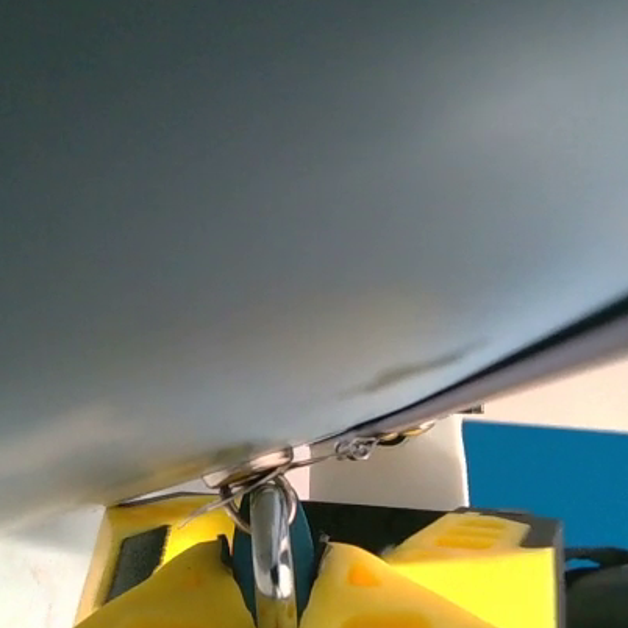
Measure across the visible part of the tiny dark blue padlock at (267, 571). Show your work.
Actual size: about 1.1 cm
Edges: (235, 577), (315, 564)
Size in pixels = sqrt((315 - 235)^2 + (577 - 564)^2) = 81 px
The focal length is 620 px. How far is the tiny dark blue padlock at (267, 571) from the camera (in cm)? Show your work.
Distance from the camera = focal length * actual size / size in pixels = 620 * 1.1 / 81 = 8.4 cm
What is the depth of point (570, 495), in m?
0.702
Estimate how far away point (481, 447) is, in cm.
74.9
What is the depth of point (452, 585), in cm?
10.0
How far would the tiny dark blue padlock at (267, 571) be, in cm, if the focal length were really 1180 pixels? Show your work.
Distance from the camera = focal length * actual size / size in pixels = 1180 * 1.1 / 81 = 16.0 cm
